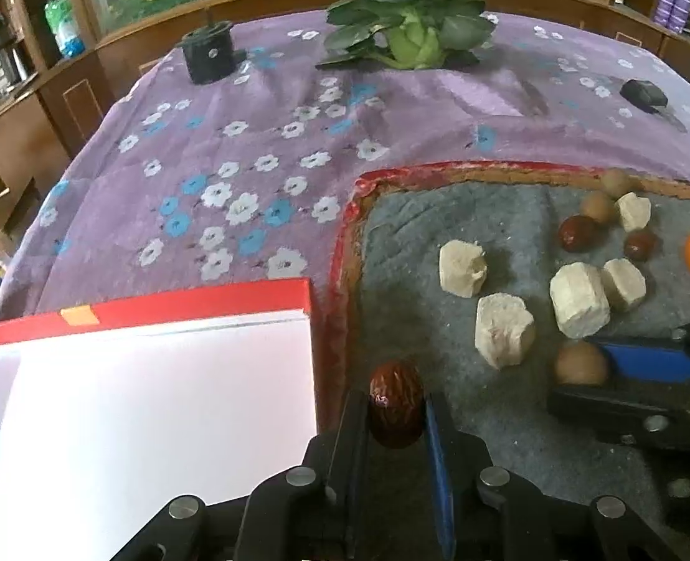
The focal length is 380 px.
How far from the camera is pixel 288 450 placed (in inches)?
5.58

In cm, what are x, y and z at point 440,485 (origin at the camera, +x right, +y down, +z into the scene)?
(2.0, 4.6, 7.5)

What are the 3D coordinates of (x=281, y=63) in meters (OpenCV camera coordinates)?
(-0.079, -0.248, 0.388)

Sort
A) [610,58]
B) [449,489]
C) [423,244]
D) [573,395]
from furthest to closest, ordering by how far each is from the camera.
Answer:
[610,58] → [423,244] → [573,395] → [449,489]

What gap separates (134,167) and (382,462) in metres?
0.313

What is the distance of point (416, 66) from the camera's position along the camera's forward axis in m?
0.334

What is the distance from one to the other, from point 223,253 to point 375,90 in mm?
210

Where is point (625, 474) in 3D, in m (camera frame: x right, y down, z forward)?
(0.119, 0.082, 0.116)

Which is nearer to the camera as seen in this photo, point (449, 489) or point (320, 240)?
point (449, 489)

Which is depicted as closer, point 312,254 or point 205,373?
point 205,373

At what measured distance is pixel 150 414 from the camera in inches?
6.15

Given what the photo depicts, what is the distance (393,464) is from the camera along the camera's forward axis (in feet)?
0.444

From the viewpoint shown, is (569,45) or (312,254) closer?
(312,254)

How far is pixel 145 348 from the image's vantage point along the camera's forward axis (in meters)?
0.178

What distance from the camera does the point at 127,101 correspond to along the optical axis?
37.9cm

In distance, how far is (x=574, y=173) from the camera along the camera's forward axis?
8.78 inches

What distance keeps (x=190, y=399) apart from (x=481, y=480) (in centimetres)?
13.4

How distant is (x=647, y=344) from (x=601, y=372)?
2.4cm

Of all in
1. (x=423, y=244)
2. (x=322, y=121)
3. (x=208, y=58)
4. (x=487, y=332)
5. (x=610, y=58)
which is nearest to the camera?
(x=487, y=332)

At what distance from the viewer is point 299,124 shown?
295mm

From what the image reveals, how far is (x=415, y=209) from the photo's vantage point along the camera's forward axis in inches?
8.26

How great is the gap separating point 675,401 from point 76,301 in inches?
14.21

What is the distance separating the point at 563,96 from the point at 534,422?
34.1cm
